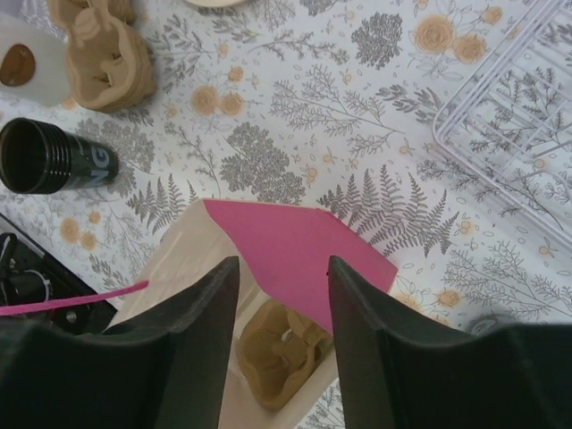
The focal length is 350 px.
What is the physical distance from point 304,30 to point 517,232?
335mm

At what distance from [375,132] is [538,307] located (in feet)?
0.84

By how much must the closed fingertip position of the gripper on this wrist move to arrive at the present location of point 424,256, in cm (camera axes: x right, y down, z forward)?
(15.7, 2.3, 24.7)

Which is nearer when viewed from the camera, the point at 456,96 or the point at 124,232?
the point at 456,96

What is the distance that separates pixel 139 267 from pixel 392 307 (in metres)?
0.49

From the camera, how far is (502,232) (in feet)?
1.22

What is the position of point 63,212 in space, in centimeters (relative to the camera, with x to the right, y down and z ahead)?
(-35.4, -1.0, 55.3)

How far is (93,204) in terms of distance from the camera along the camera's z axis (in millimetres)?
534

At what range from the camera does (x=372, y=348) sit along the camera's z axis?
7.5cm

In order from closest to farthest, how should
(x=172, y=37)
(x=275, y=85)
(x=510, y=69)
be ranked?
1. (x=510, y=69)
2. (x=275, y=85)
3. (x=172, y=37)

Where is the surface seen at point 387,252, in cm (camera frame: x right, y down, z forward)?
(11.7, 4.0, 40.8)

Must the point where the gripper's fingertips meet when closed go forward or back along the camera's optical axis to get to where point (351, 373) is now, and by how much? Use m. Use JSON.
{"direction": "back", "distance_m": 0.050}

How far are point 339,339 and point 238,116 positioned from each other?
0.39m

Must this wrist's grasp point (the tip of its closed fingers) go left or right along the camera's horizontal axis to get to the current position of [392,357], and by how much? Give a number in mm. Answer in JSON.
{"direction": "right", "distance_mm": 20}

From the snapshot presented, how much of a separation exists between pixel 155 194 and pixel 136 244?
0.08m

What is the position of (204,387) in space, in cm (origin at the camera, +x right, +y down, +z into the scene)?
(-2.1, 4.3, 9.0)

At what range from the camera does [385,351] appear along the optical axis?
0.07 m

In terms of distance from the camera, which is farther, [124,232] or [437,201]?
[124,232]

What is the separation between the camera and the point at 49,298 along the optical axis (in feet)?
1.80

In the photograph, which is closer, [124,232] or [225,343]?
[225,343]

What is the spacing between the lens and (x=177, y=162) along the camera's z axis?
0.49m

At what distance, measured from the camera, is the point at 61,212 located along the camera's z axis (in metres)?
0.55

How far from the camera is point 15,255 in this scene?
57.8 cm

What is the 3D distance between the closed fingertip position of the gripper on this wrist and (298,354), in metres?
0.32

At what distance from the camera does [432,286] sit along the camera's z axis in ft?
1.30

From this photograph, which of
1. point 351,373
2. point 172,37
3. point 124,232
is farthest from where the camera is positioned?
point 124,232

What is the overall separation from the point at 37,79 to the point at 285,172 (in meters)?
0.38
